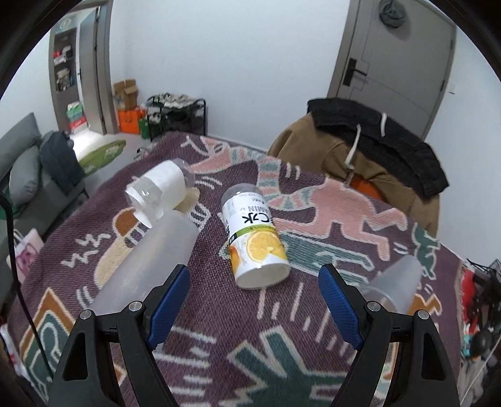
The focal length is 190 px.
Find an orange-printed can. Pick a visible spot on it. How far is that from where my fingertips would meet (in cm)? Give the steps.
Where the fingertips would meet: at (254, 268), depth ≈ 12.9 cm
Orange-printed can: at (255, 244), depth ≈ 19.3 cm
Ahead = object depth − fingertip depth = 19.3 − 12.9 = 6.4 cm
Right of the fingertips ≈ 0.1 cm
Down from the fingertips ≈ -0.7 cm
Total distance = √(ahead² + right² + down²) = √(6.4² + 0.1² + (-0.7)²) = 6.4 cm
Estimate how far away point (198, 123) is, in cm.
158.8
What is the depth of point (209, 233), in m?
0.265
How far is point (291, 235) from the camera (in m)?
0.282
